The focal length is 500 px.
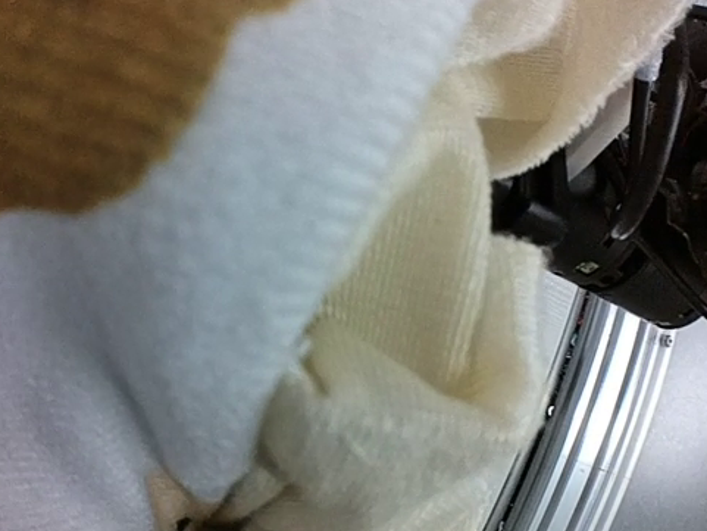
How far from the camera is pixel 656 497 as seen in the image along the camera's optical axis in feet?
1.189

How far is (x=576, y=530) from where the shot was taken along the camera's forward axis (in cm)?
33.8

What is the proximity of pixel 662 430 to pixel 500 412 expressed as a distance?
1.389 feet

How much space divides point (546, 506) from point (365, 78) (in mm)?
383

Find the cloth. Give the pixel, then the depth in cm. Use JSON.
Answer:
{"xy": [381, 421], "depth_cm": 5.2}

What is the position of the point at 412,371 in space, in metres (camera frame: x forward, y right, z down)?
(0.056, 0.007, 0.012)

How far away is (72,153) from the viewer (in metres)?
0.039

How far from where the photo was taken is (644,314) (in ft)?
0.563

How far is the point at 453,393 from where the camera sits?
2.26 inches

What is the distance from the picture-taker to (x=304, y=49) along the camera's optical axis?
0.041 meters

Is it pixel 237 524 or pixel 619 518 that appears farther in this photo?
pixel 619 518

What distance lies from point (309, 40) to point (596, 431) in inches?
15.62

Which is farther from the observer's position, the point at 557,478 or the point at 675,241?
the point at 557,478

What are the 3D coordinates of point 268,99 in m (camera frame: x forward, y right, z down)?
(0.042, -0.007, -0.015)

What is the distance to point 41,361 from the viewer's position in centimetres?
4.5

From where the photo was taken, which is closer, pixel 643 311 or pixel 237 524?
pixel 237 524

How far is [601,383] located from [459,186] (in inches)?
14.52

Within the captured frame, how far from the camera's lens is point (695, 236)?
0.430ft
